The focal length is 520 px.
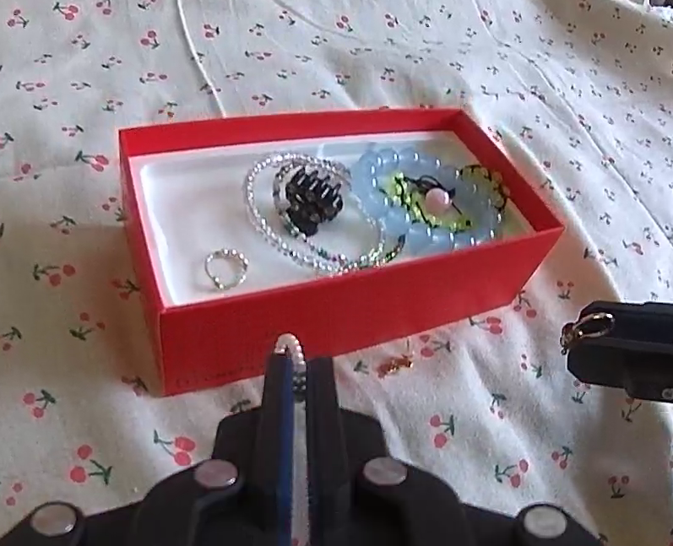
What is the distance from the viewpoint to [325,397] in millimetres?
103

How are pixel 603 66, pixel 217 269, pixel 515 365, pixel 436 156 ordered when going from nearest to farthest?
pixel 217 269
pixel 515 365
pixel 436 156
pixel 603 66

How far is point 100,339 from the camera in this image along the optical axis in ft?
0.60

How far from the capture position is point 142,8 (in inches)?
12.36

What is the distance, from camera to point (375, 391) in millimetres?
206

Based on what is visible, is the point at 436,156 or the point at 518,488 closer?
the point at 518,488

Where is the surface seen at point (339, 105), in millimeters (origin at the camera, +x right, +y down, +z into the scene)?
(3, -105, 315)

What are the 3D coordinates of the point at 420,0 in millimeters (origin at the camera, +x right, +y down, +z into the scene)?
(79, -241, 415)

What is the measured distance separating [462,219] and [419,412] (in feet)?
0.30

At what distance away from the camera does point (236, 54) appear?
0.33 m

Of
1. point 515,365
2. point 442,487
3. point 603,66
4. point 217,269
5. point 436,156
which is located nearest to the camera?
point 442,487

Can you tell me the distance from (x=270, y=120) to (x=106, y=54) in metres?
0.16

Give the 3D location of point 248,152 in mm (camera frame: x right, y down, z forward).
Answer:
(-38, -53, 220)

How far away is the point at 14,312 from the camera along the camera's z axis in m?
0.18

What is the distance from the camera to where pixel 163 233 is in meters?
0.19

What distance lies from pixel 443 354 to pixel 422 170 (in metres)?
0.09

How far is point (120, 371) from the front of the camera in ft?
0.59

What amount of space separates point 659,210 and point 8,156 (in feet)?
1.43

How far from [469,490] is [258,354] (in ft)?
0.33

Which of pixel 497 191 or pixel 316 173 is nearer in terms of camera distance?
pixel 316 173

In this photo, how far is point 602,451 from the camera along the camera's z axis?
0.21 m

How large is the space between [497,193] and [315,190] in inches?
3.71

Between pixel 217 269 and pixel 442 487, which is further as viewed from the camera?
pixel 217 269
